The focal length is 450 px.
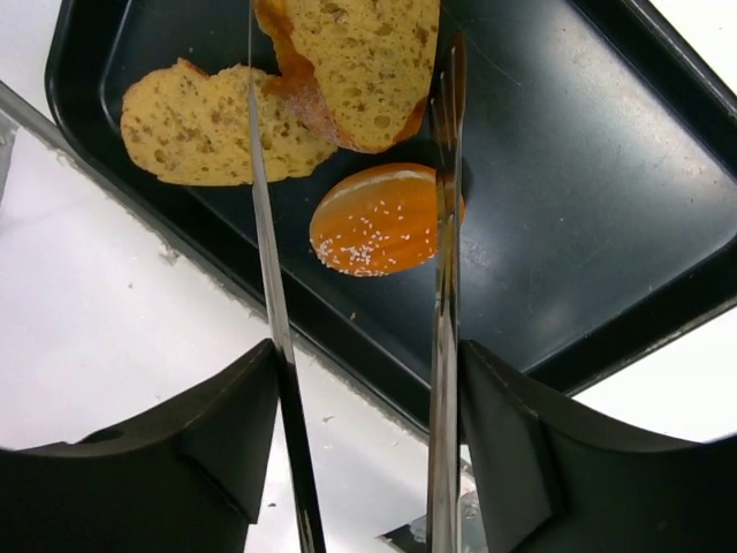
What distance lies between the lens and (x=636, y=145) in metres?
0.209

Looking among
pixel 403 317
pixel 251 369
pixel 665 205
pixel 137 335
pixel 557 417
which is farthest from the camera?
pixel 137 335

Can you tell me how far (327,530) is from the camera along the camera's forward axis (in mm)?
427

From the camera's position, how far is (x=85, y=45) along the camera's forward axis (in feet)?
0.796

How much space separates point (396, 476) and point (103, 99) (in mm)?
336

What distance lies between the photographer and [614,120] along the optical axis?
0.676 ft

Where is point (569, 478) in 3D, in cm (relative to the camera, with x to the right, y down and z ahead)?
(2.6, 2.7, 6.1)

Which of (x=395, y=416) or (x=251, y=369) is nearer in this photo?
(x=251, y=369)

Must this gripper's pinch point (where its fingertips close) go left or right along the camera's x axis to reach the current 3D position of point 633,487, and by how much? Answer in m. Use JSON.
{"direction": "right", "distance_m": 0.031}

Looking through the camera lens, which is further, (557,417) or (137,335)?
(137,335)

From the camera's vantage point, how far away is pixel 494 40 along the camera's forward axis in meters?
0.203

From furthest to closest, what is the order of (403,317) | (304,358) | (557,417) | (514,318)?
(304,358), (403,317), (514,318), (557,417)

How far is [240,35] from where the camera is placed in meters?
0.231

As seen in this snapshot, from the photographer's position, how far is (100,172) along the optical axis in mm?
271

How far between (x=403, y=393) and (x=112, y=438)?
9.80 inches

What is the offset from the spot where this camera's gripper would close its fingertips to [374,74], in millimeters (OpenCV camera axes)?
(2, -110, 42)

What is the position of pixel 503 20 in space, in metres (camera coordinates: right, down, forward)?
(0.056, -0.116, 0.198)

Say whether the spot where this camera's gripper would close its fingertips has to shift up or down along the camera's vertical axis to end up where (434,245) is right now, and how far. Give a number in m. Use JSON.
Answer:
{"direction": "up", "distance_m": 0.039}

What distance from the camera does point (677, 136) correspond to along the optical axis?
0.665ft

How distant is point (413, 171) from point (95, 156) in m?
0.194

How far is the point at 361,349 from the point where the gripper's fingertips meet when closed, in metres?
0.157

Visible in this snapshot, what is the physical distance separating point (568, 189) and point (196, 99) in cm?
18.6

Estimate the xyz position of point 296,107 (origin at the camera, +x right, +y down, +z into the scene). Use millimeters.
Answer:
(-37, -79, 205)

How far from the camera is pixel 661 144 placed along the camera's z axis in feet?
0.676

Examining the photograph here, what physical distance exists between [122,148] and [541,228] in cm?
25.3

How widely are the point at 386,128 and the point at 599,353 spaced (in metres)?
0.171

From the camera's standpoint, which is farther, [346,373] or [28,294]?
[28,294]
